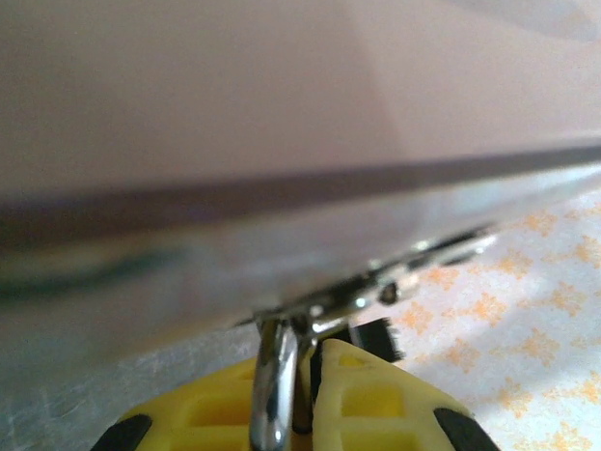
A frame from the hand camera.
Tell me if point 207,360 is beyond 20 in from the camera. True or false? false
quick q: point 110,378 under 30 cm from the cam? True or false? true
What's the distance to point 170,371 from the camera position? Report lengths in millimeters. 236 mm
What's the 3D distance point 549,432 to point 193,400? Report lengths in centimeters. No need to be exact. 72 cm
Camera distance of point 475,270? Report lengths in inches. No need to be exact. 27 in
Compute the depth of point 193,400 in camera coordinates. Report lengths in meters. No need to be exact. 0.07 m
